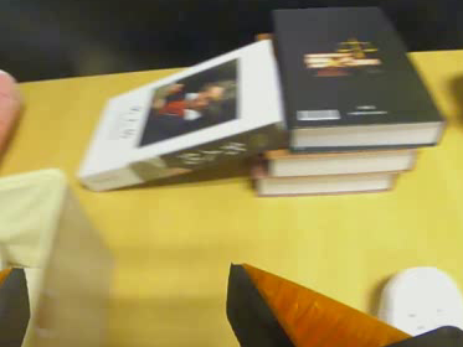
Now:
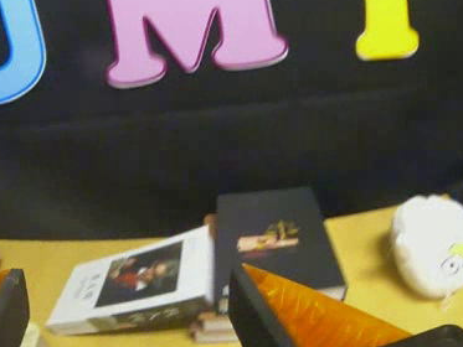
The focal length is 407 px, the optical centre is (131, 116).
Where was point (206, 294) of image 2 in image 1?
[276, 121]
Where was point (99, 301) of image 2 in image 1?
[142, 139]
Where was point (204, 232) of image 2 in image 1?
[263, 47]
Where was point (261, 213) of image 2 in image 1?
[328, 30]
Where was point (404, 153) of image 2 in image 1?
[462, 1]
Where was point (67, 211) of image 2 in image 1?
[96, 48]
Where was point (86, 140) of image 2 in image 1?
out of view
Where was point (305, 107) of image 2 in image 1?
out of view
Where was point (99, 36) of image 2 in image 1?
out of view
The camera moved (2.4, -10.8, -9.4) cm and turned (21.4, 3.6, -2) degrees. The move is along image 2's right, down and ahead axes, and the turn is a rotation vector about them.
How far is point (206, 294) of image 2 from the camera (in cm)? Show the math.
Same point in image 1: (276, 121)
Lens distortion: too large to triangulate
Depth by eye ~ 45.5 cm
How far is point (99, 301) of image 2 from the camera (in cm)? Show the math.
Same point in image 1: (142, 139)
Lens distortion: too large to triangulate
Depth by eye ~ 54.7 cm
